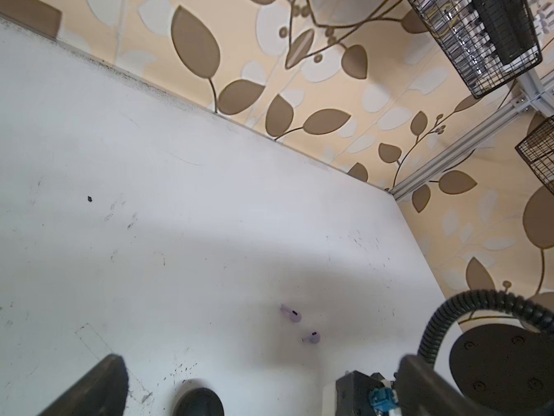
The range from the camera to the spot at x=260, y=315 is 36.4 cm.
From the viewpoint of this photo, the spot at x=477, y=285 is 76.7 cm away.
The scene depth at the spot at x=215, y=208 is 41.7 cm.
The camera is separated from the spot at x=120, y=246 by 29.8 cm.
Seen from the camera, the spot at x=220, y=266 lies at a depth of 36.7 cm.
